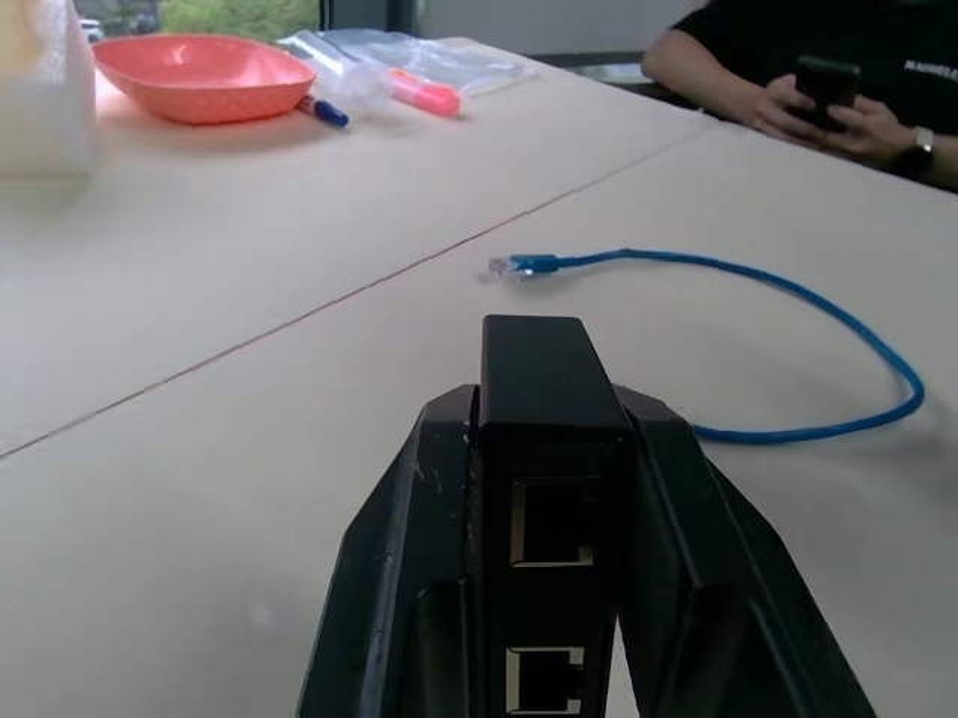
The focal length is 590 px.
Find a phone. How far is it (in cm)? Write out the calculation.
Position in the image: (816, 78)
Opposite edges: (797, 89), (854, 100)
Span in the image = √((854 - 797)² + (100 - 89)²) = 58 px
Physical span ≈ 6.4 cm
Depth = focal length × physical span / span in the image = 590 × 6.4 / 58 = 65.1 cm
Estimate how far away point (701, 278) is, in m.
0.321
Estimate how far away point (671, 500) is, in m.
0.063
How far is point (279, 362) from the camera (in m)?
0.219
